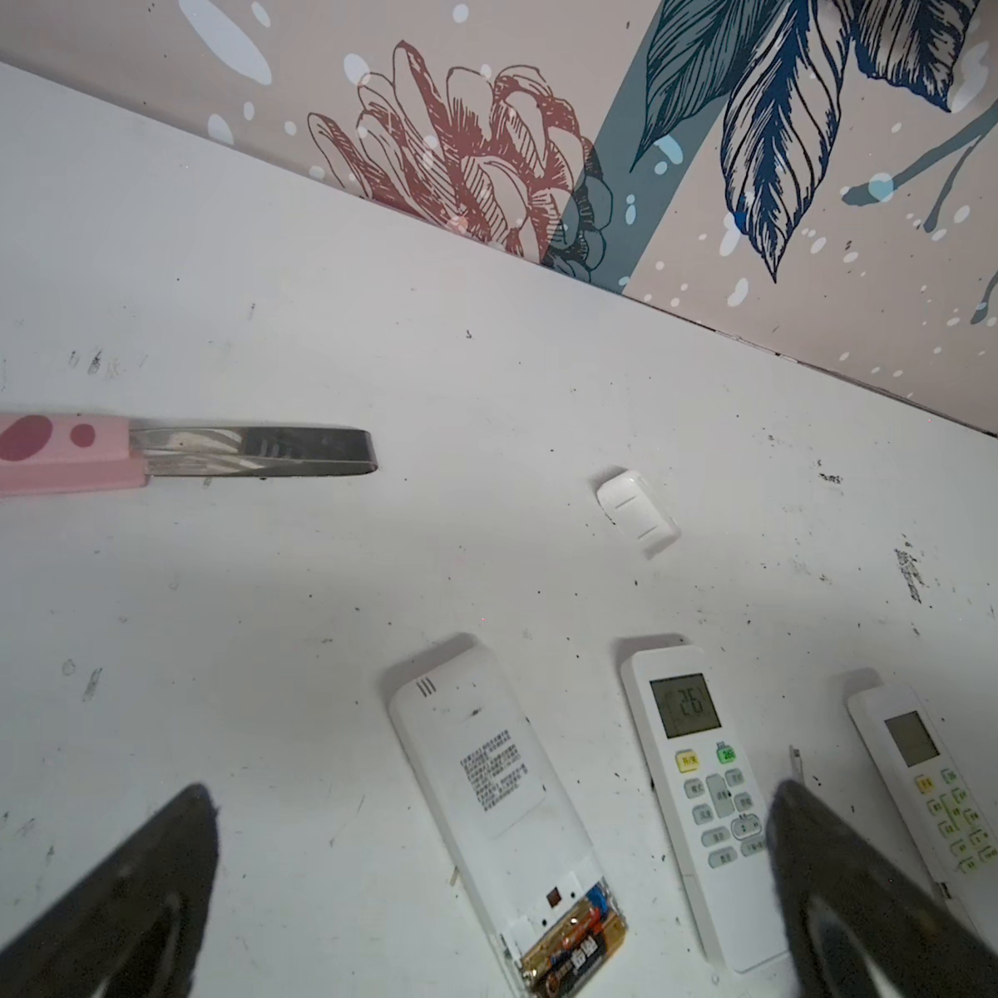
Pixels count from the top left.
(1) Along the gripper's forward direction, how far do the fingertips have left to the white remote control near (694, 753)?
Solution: 13.1 centimeters.
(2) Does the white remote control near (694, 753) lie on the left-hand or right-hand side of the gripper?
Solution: Right.
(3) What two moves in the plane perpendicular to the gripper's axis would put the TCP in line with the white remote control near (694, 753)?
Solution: 10.5 centimeters to the right; 14.8 centimeters down.
